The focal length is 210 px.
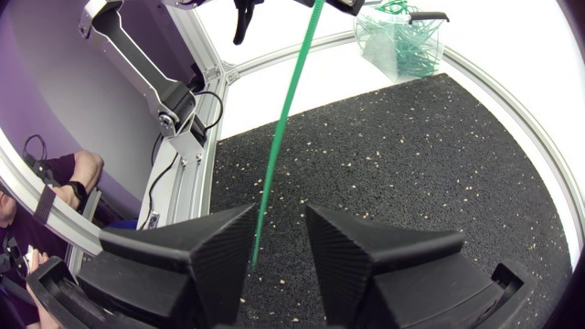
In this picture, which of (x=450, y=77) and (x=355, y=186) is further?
(x=450, y=77)

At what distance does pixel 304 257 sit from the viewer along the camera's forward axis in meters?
0.236

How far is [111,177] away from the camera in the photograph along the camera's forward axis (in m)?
1.063

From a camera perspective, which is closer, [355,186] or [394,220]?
[394,220]

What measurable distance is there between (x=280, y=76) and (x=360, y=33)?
27.4 centimetres

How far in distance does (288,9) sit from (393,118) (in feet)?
1.717

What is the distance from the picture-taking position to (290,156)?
1.168 feet

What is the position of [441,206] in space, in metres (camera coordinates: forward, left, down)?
(0.212, -0.209, 0.069)

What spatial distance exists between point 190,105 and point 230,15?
1.417 feet

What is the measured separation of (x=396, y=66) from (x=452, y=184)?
28.3 cm

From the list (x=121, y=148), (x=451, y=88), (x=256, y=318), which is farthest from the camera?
(x=121, y=148)

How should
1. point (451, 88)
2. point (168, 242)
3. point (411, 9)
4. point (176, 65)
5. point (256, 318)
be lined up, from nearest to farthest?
point (168, 242), point (256, 318), point (451, 88), point (411, 9), point (176, 65)

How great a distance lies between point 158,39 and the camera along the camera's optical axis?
187.9 centimetres

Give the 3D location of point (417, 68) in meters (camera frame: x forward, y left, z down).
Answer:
(0.378, -0.307, -0.197)

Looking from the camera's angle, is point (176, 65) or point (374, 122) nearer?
point (374, 122)

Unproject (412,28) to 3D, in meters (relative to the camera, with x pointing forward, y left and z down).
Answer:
(0.301, -0.259, -0.252)

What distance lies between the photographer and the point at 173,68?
2124mm

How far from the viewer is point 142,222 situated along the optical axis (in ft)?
1.235

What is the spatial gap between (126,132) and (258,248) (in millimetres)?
1638

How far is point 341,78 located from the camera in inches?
19.47

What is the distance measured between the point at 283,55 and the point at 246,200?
0.550m

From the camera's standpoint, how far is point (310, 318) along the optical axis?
18.1 cm

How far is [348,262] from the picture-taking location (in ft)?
0.161
